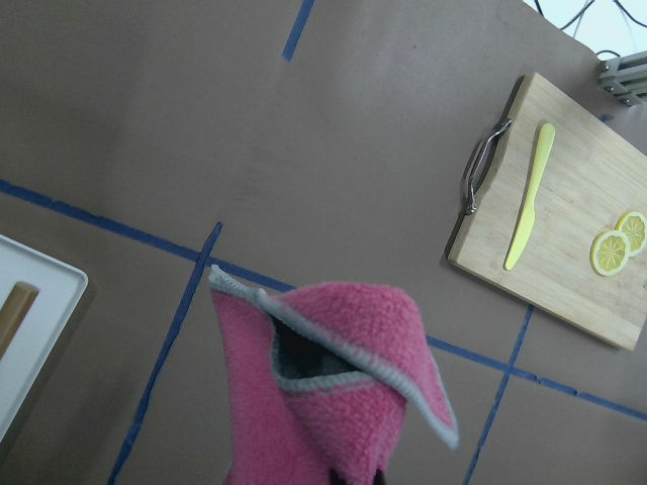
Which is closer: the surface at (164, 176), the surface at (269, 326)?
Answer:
the surface at (269, 326)
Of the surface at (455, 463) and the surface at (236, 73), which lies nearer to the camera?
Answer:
the surface at (236, 73)
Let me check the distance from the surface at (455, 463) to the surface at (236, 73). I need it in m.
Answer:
0.508 m
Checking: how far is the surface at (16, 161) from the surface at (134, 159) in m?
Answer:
0.091 m
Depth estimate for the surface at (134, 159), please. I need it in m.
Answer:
0.415 m
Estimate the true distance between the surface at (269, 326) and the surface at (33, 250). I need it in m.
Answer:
0.319 m
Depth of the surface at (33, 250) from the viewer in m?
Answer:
0.390 m
